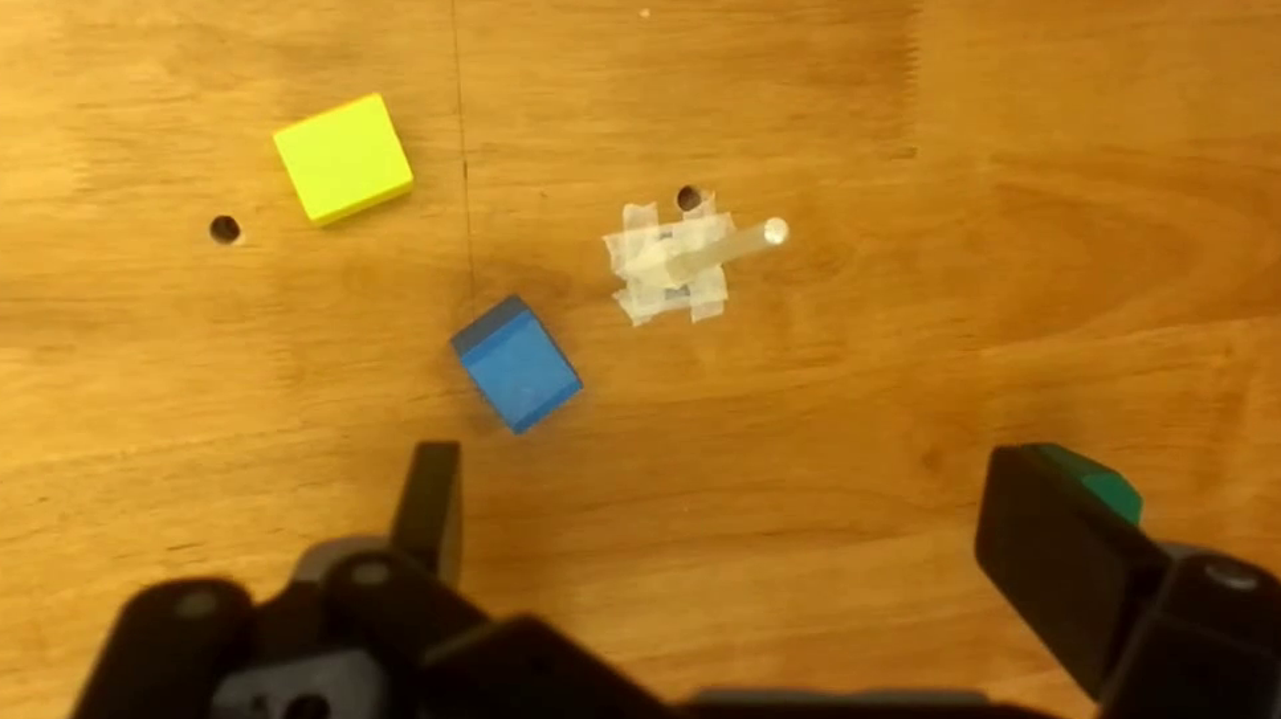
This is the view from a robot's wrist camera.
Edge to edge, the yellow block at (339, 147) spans 34 mm.
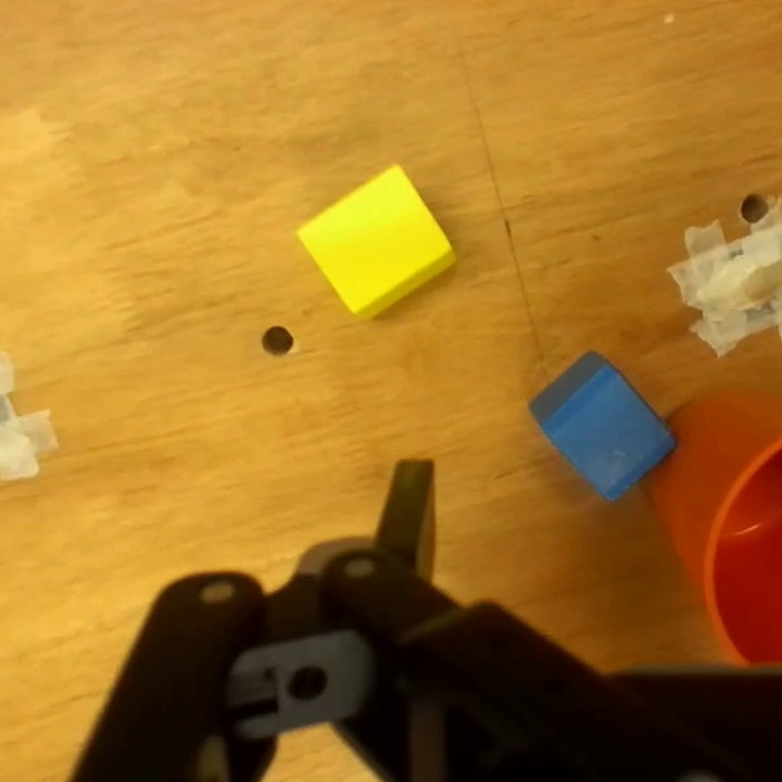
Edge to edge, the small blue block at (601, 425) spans 39 mm.
